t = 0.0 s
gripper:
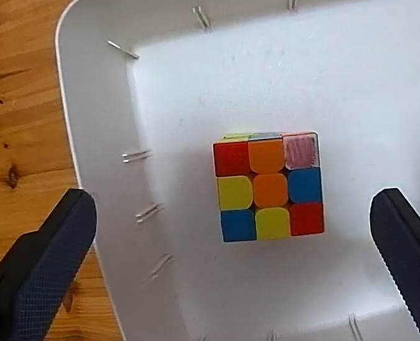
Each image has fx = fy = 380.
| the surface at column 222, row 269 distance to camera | 255 millimeters |
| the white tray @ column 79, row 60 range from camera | 183 millimeters |
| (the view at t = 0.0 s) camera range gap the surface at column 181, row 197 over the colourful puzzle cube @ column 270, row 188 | 61 millimeters |
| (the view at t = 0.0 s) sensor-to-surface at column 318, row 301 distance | 248 millimeters |
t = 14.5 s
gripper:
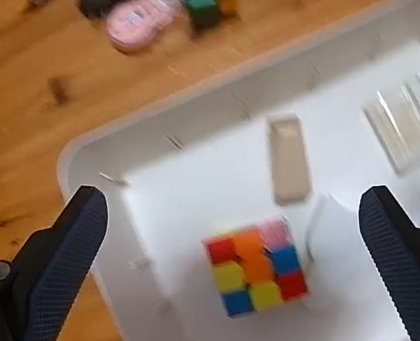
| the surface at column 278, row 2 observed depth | 304 millimeters |
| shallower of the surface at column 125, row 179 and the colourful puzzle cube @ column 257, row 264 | The colourful puzzle cube @ column 257, row 264 |
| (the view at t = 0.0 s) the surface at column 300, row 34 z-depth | 227 millimeters |
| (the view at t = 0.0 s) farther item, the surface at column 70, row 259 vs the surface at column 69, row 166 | The surface at column 69, row 166 |
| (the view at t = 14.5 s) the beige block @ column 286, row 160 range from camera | 249 millimeters |
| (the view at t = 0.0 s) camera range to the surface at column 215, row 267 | 255 millimeters |
